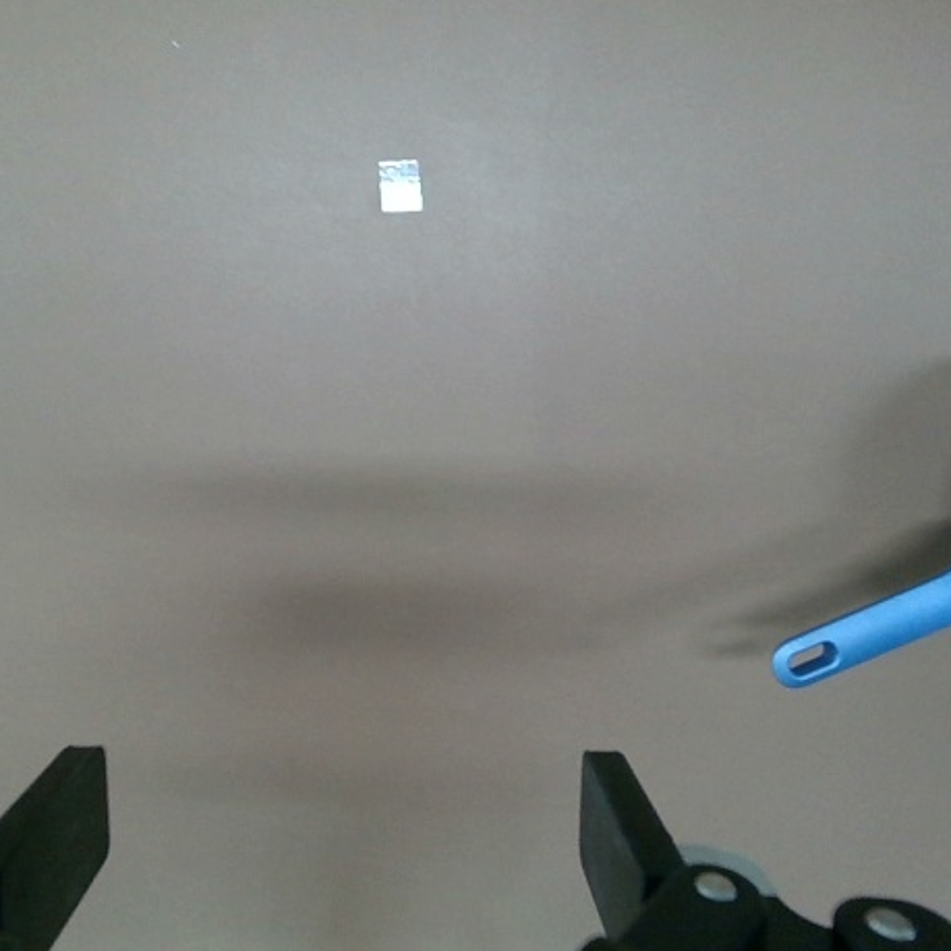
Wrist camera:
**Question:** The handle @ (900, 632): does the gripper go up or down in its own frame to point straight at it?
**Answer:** down

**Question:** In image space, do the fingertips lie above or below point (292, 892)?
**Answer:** above

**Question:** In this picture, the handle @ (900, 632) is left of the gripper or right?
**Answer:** right

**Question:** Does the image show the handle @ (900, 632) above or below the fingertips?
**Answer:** above

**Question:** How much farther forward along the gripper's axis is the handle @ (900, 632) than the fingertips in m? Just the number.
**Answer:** 0.278

